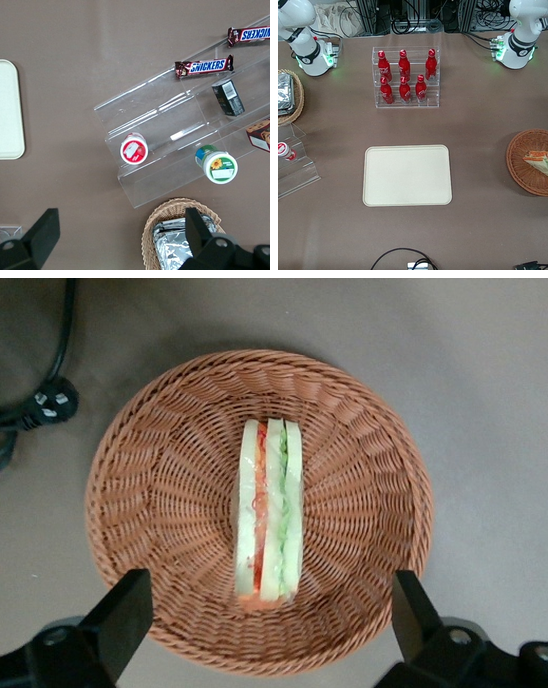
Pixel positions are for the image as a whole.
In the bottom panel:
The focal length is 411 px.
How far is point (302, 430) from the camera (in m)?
0.372
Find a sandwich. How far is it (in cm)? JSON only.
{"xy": [269, 512], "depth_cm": 30.2}
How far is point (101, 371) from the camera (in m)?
0.372
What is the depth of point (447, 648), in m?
0.099
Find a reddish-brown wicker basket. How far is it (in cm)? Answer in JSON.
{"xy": [167, 472], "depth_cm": 38.0}
